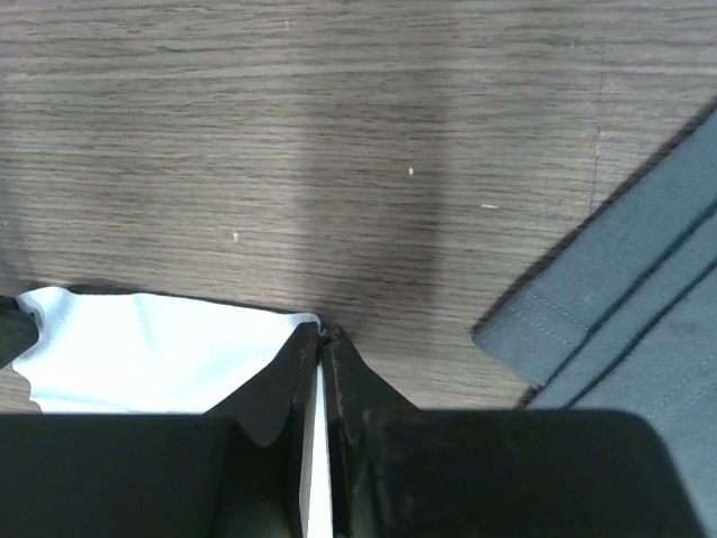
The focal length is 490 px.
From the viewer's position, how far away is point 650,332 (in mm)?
124

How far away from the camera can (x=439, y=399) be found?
0.498 ft

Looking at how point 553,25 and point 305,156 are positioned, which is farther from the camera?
point 305,156

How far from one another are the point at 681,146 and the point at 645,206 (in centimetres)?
1.4

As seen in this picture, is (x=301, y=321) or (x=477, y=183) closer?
(x=477, y=183)

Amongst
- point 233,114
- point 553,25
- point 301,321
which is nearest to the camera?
point 553,25

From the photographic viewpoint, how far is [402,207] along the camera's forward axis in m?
0.13

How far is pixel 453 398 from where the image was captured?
0.495ft

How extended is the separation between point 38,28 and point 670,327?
18.2 cm

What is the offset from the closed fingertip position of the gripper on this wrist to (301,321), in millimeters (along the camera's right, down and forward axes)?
(-5, -4, 1)

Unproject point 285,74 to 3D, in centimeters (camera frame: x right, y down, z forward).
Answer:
(-1.8, -4.8, 12.0)

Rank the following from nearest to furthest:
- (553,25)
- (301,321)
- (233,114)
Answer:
1. (553,25)
2. (233,114)
3. (301,321)

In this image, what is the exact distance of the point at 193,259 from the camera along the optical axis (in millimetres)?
147

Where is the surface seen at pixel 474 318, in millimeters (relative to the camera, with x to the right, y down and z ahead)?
(32, 14, 138)

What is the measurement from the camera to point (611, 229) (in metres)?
0.12

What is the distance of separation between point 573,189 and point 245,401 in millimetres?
90

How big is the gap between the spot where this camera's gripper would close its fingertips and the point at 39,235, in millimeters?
99

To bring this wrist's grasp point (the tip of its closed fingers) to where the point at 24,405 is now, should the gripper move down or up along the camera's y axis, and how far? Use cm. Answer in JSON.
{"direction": "down", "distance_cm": 3.8}

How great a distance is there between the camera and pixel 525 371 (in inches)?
5.40

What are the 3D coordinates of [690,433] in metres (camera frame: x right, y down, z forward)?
(0.087, 0.043, 0.132)

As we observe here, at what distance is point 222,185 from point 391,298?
0.06 meters

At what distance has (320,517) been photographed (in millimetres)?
181

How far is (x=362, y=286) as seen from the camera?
14.0 cm

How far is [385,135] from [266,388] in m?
0.07

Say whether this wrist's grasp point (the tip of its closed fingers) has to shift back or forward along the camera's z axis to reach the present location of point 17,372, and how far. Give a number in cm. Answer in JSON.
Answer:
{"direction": "forward", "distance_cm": 3.8}

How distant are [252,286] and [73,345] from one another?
82 millimetres
